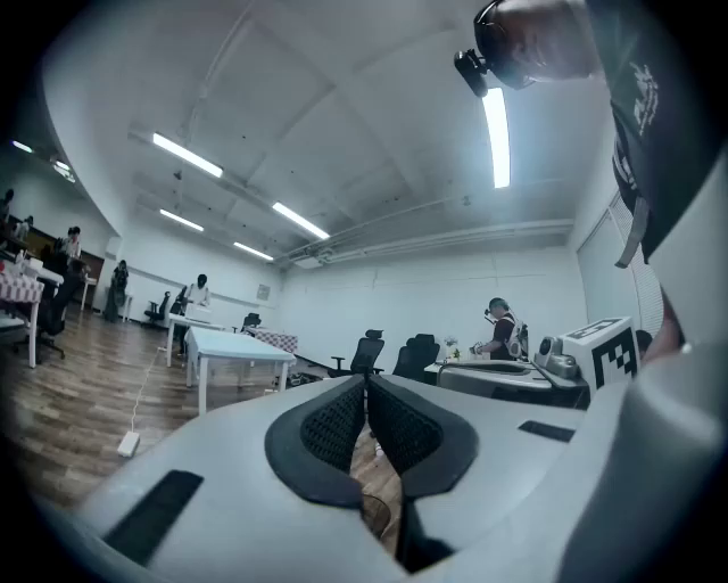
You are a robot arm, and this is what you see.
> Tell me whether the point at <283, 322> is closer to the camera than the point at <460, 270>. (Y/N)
N
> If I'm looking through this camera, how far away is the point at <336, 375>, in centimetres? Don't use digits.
two hundred twenty-one centimetres
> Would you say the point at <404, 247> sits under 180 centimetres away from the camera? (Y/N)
N
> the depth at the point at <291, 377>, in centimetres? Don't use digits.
two hundred sixty centimetres
